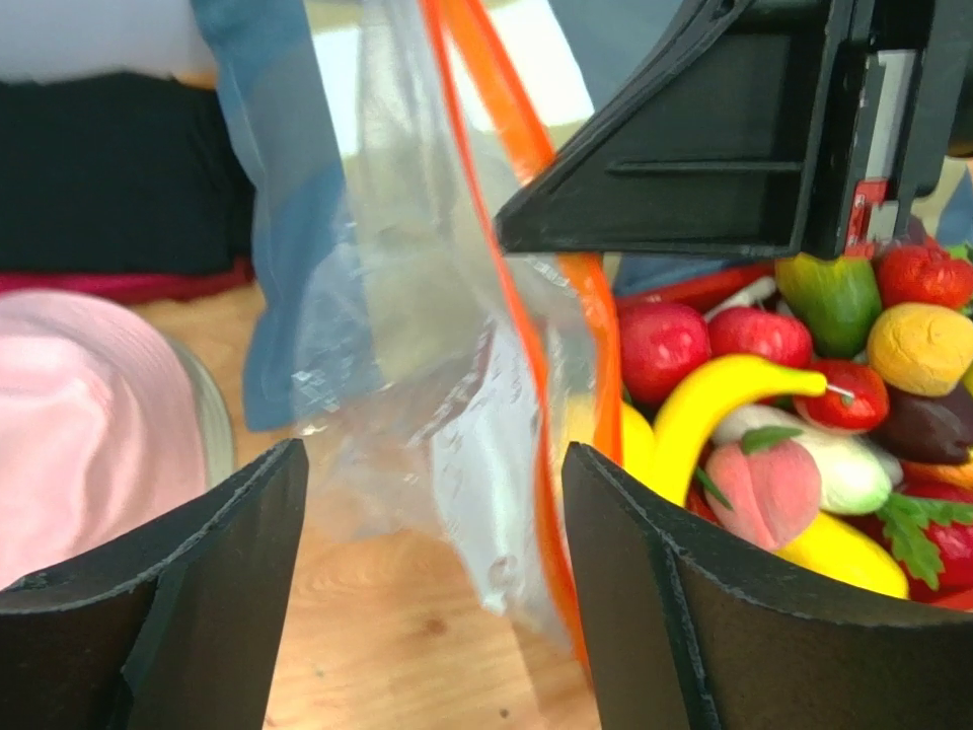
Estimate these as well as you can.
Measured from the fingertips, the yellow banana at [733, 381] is 14 inches away.
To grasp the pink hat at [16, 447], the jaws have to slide left.
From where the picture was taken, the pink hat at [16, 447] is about 15 inches away.
